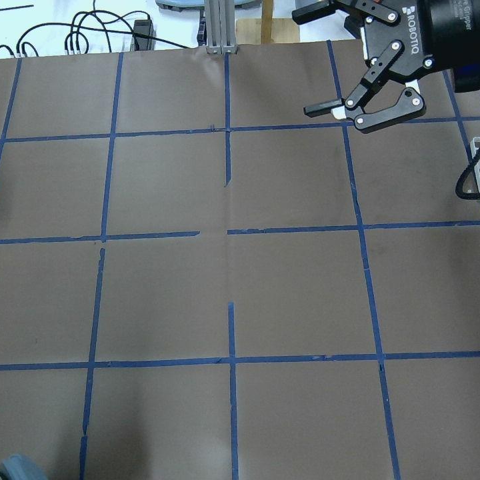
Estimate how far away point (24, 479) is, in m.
0.52
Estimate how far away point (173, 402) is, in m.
0.77
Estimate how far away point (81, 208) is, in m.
0.92
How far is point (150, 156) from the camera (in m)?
0.96
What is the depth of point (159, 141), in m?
0.98
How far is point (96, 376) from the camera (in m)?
0.79
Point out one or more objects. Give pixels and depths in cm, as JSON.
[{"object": "aluminium frame post", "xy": [220, 14], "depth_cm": 96.9}]
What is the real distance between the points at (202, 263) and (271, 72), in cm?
47.6
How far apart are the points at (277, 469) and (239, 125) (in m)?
0.66
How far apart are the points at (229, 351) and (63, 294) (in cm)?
32.1
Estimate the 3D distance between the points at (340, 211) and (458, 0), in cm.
55.5
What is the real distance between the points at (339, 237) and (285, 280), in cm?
13.3
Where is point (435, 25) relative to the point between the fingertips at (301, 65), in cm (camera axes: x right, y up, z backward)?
8.9, -0.1, 8.6
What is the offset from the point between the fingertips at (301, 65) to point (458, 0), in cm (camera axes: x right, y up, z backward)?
10.2, 1.4, 9.6
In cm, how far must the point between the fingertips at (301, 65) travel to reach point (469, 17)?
14.6
